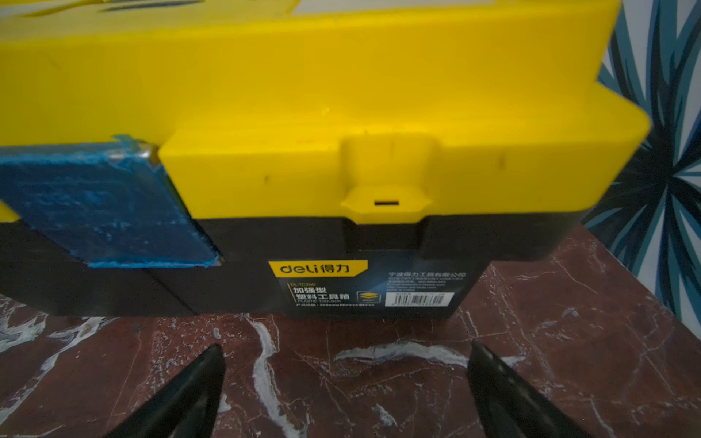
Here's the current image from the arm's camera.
i need the depth for the spot at pixel column 445, row 69
Report lengths in mm. No need to be exact.
Approx. 66 mm.

The spot at pixel column 92, row 391 vs the spot at pixel column 102, row 178, which is nearer the lens?
The spot at pixel column 102, row 178.

What's the camera's distance to the spot at pixel column 92, row 404? Report lengths in mm. No need to be exact.
Approx. 167 mm.

Please tell me whether the spot at pixel column 173, row 183 or the spot at pixel column 360, row 354 is farther from the camera.
The spot at pixel column 360, row 354.

